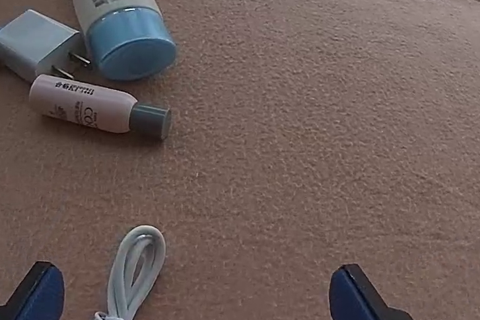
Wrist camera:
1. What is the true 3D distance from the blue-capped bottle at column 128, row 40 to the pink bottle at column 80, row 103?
3.9 cm
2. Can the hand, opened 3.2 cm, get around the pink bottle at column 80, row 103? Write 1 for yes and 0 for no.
1
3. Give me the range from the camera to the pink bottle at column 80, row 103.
18.4 cm
